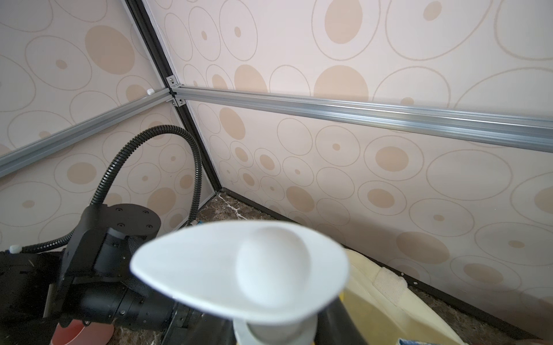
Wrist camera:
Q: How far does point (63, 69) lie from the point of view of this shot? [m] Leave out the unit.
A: 0.448
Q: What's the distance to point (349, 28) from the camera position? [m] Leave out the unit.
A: 0.298
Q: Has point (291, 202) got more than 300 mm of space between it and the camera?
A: Yes
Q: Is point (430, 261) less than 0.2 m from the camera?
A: No
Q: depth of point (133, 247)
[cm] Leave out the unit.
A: 19.8
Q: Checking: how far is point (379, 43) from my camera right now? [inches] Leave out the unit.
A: 11.3
